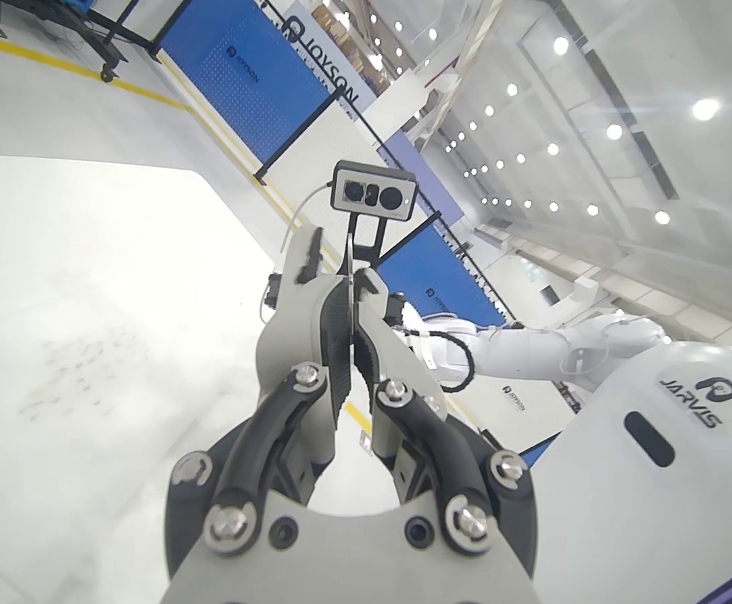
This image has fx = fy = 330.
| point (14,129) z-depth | 1.195 meters |
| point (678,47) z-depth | 2.978 meters |
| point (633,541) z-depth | 0.281 meters |
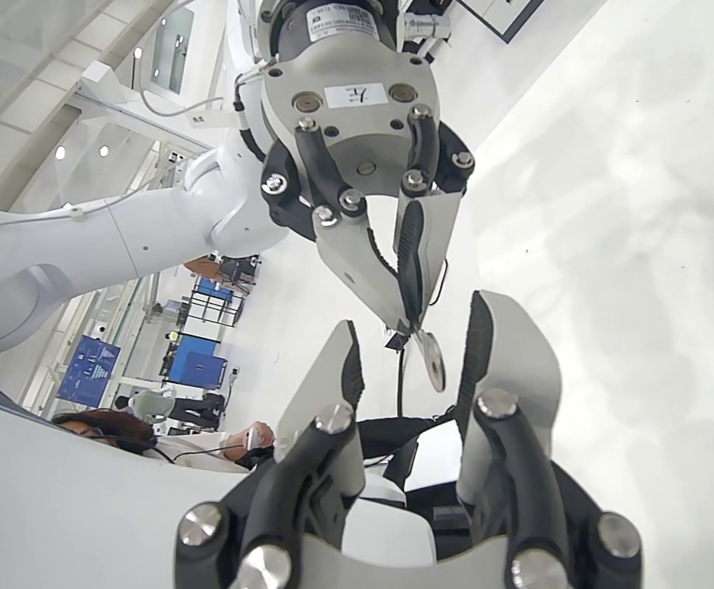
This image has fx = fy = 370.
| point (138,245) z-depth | 0.400 meters |
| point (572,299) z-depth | 0.280 meters |
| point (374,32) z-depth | 0.166 meters |
